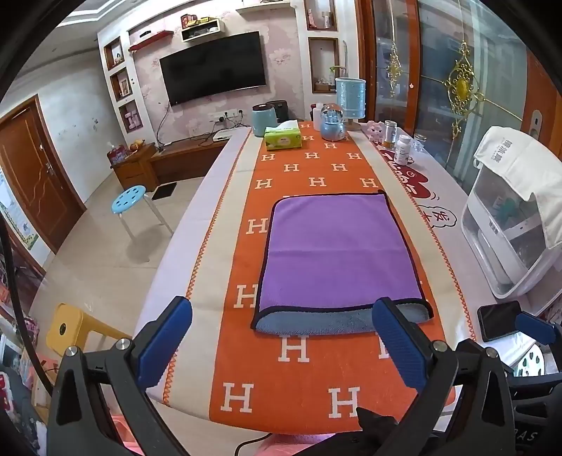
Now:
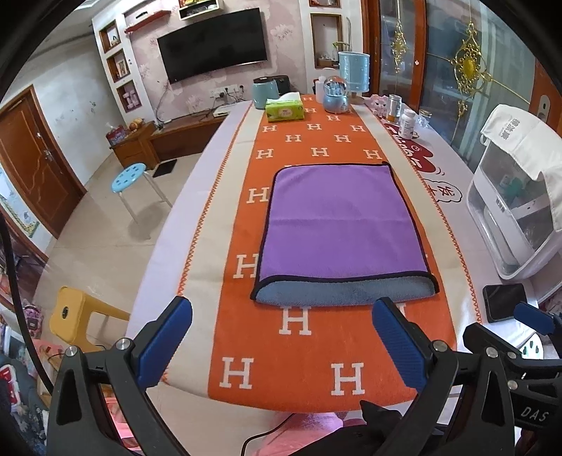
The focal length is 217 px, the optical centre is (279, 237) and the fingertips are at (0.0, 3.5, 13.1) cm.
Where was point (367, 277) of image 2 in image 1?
[363, 306]
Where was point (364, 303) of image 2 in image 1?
[360, 331]
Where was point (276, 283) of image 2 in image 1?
[275, 314]
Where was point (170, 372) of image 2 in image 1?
[172, 395]
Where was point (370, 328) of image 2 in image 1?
[366, 354]
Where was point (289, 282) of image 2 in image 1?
[288, 312]
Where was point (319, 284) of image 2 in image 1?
[316, 314]
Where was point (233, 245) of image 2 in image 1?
[233, 276]
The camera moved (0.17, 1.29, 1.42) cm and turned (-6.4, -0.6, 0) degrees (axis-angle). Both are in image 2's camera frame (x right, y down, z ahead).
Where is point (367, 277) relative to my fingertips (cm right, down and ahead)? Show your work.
In image 1: (363, 306)
Lens distortion: small
Without the rotation = (363, 306) rotated by (6.4, 0.6, 0) degrees = (363, 280)
Disparity in x = 363 - 367 = -4 px, too small to triangulate
Depth by eye ≈ 30.6 cm
Right of the camera ≈ 13.4 cm
Down from the camera ≈ 6.0 cm
Offset = (right, down, depth) - fingertips = (13.4, 6.0, 30.6) - (0.0, 3.5, 13.1) = (13.4, 2.5, 17.5) cm
Between the fingers? no
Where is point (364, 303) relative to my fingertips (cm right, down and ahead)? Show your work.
In image 1: (360, 331)
Lens distortion: too large to triangulate
Depth by eye ≈ 28.6 cm
Right of the camera ≈ 12.2 cm
Down from the camera ≈ 9.5 cm
Offset = (right, down, depth) - fingertips = (12.2, 9.5, 28.6) - (0.0, 3.5, 13.1) = (12.2, 6.0, 15.5) cm
Between the fingers? no
